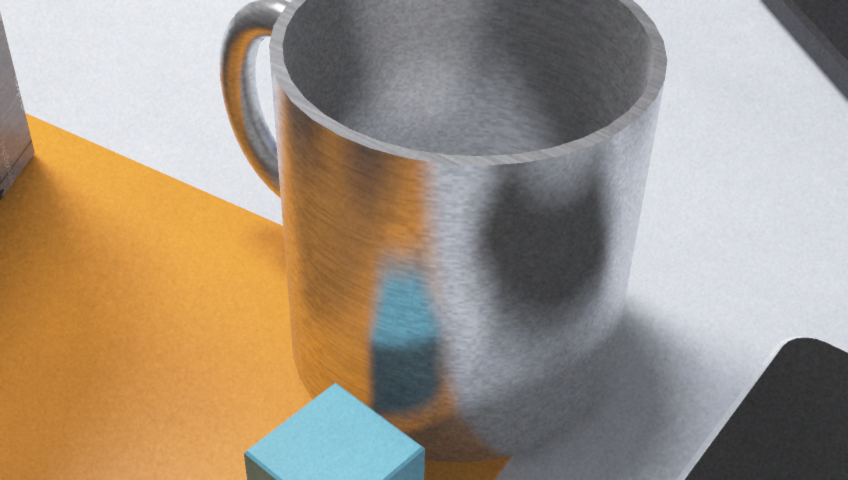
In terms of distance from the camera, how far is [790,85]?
43.5cm

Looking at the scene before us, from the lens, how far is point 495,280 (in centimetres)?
26.2

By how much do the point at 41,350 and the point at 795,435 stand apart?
0.20 metres

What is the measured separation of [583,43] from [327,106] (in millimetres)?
68

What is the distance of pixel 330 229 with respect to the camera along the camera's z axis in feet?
0.88

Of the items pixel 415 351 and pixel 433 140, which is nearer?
pixel 415 351

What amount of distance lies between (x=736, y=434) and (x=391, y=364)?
0.09 metres

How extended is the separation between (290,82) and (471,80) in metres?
0.08

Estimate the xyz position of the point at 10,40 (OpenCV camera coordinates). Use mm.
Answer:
(-153, -74, 447)

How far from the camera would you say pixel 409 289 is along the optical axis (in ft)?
0.87

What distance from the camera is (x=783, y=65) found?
444 mm

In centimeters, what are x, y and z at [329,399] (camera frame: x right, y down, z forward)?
(-2.2, 3.7, 28.1)

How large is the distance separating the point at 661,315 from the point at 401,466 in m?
0.11

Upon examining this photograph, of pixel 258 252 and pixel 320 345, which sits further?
pixel 258 252

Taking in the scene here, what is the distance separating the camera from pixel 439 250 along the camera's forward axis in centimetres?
25.6

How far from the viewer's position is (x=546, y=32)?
313 mm

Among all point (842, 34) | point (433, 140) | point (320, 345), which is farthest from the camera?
point (842, 34)

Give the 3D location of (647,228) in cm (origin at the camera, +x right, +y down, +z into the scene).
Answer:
(6.9, -0.4, 37.5)

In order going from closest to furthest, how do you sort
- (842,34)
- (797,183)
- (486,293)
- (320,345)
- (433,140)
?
(486,293) → (320,345) → (433,140) → (797,183) → (842,34)

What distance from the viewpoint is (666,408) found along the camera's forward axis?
12.63 inches

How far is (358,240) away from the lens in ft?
0.86

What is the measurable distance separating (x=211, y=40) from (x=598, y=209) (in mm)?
231

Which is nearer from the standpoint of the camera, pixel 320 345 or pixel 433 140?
pixel 320 345
